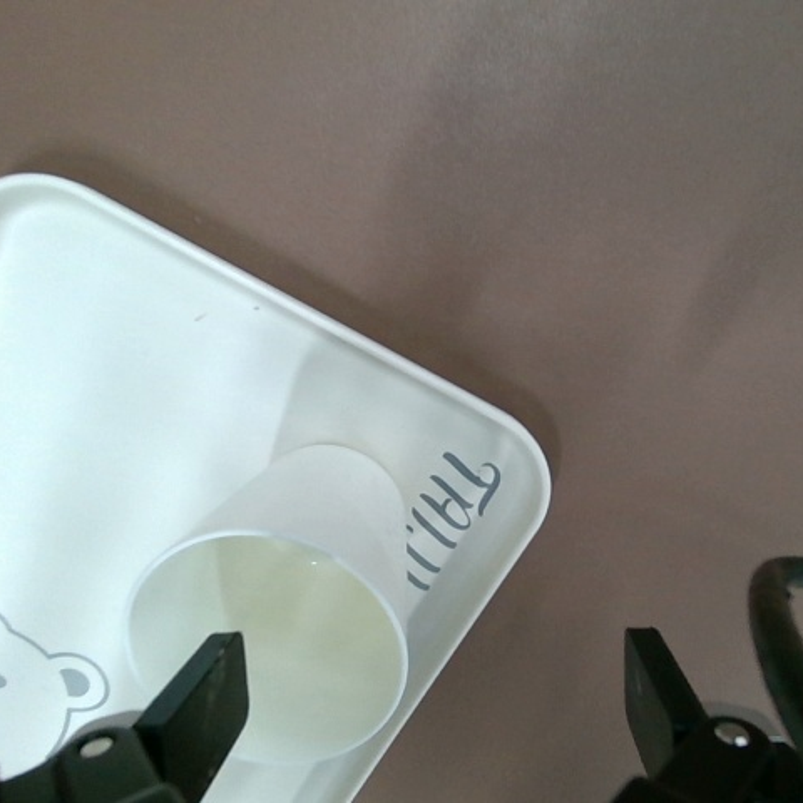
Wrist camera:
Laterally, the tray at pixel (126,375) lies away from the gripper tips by 116 millimeters left.
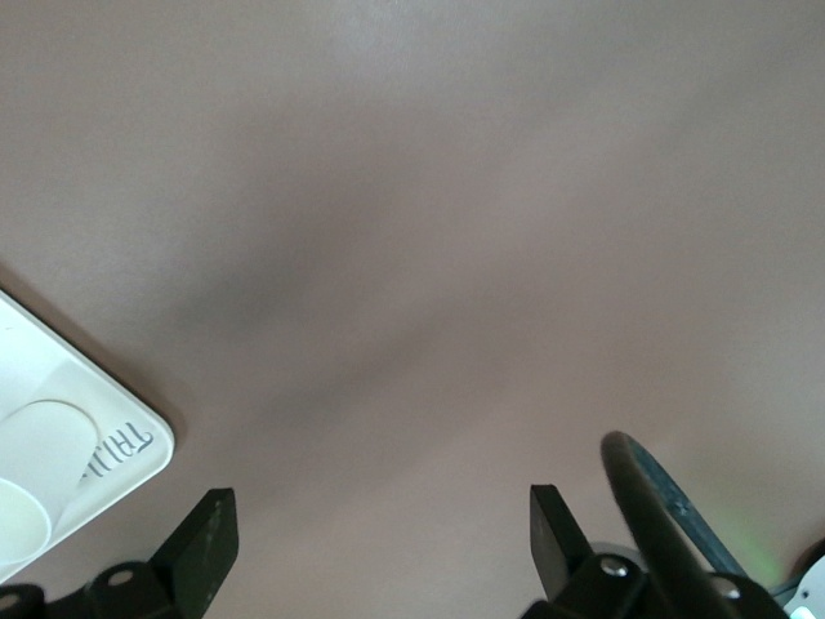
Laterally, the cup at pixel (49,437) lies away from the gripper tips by 229 millimeters left.
